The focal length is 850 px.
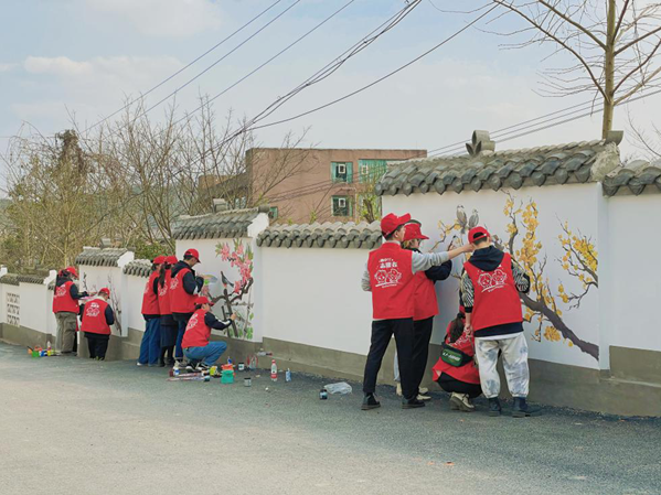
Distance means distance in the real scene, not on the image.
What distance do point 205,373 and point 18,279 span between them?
15.3 m

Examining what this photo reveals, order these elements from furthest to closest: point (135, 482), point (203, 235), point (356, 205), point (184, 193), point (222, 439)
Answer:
point (356, 205) → point (184, 193) → point (203, 235) → point (222, 439) → point (135, 482)

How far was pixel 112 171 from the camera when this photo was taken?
26089 millimetres

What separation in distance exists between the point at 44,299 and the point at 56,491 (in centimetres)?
1832

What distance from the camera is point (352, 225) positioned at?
10.9 metres

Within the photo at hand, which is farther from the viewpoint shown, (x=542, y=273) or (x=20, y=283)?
(x=20, y=283)

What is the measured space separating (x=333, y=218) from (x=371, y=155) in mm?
7795

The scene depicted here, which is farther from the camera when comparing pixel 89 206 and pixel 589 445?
pixel 89 206

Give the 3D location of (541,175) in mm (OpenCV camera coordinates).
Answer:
(2010, -684, 8064)

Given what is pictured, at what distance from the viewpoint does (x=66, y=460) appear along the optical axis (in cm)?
667

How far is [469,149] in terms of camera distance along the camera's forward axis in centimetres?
940

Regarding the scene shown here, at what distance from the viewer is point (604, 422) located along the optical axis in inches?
287

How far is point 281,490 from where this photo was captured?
18.3 feet

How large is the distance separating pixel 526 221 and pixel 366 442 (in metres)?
2.85

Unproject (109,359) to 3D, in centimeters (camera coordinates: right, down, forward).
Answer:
(-484, 247, 1854)

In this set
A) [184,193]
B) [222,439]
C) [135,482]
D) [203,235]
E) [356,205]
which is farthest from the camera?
[356,205]

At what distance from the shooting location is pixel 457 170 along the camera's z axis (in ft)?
30.2

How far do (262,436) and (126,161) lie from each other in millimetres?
19170

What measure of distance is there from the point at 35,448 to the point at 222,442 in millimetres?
1597

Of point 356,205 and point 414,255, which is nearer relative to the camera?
point 414,255

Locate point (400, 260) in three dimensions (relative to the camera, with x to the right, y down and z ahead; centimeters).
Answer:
(70, 13, 853)

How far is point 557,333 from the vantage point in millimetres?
8072

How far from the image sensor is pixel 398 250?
8.60 meters
